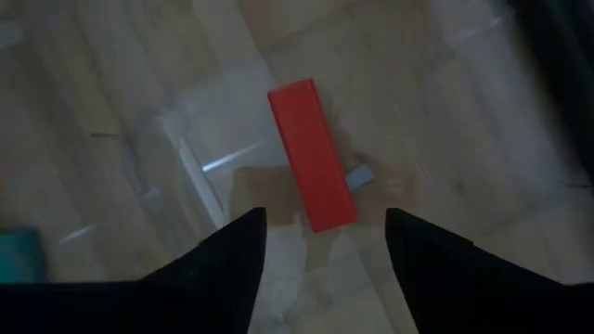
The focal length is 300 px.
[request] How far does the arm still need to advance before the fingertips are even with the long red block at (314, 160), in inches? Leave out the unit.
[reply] 2
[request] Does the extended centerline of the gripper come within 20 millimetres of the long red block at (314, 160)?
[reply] yes
